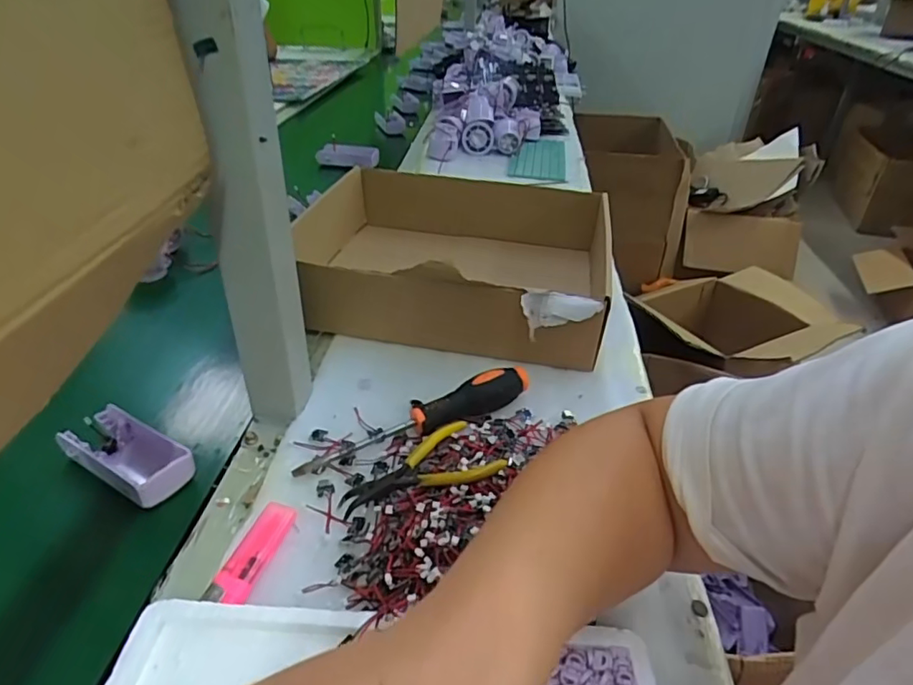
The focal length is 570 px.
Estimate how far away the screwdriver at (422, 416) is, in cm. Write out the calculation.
Opposite edges: (292, 476), (528, 376)
Physical size across the line of sight ≈ 20.6 cm
Size in pixels = sqrt((528 - 292)^2 + (476 - 376)^2) = 256 px
Depth = focal length * physical size / size in pixels = 570 * 20.6 / 256 = 45.9 cm
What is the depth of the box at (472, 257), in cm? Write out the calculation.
Opposite edges: (294, 249), (612, 284)
Physical size across the line of sight ≈ 35.3 cm
Size in pixels = sqrt((612 - 294)^2 + (284 - 249)^2) = 320 px
Depth = focal length * physical size / size in pixels = 570 * 35.3 / 320 = 62.9 cm
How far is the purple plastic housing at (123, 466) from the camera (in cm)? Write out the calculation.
Opposite edges: (55, 436), (194, 474)
Physical size across the line of sight ≈ 10.8 cm
Size in pixels = sqrt((194 - 55)^2 + (474 - 436)^2) = 144 px
Depth = focal length * physical size / size in pixels = 570 * 10.8 / 144 = 42.8 cm
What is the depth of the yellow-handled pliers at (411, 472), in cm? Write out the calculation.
Opposite edges: (342, 517), (508, 461)
Physical size across the line of sight ≈ 12.6 cm
Size in pixels = sqrt((508 - 342)^2 + (517 - 461)^2) = 175 px
Depth = focal length * physical size / size in pixels = 570 * 12.6 / 175 = 41.0 cm
